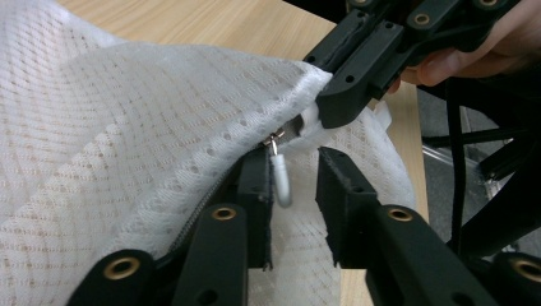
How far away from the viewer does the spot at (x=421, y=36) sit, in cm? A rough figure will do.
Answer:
12 cm
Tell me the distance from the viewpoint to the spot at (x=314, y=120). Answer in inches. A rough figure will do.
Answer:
5 in
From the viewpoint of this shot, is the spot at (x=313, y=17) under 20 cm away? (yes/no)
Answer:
no
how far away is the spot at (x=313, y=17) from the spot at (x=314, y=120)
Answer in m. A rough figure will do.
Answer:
0.23 m
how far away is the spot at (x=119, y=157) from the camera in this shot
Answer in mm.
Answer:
143 mm
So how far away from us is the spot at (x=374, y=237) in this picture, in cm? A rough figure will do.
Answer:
7 cm
